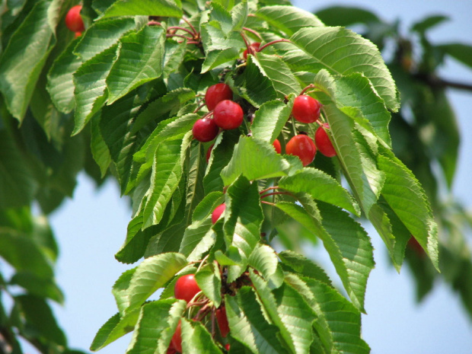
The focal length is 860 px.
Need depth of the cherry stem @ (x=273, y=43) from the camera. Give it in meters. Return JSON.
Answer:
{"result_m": 0.62}
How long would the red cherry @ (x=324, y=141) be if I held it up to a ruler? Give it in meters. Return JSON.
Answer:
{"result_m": 0.02}
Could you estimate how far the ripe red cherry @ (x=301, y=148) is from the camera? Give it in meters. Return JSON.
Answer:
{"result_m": 0.56}
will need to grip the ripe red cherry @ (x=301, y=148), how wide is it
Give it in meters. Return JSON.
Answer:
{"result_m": 0.02}
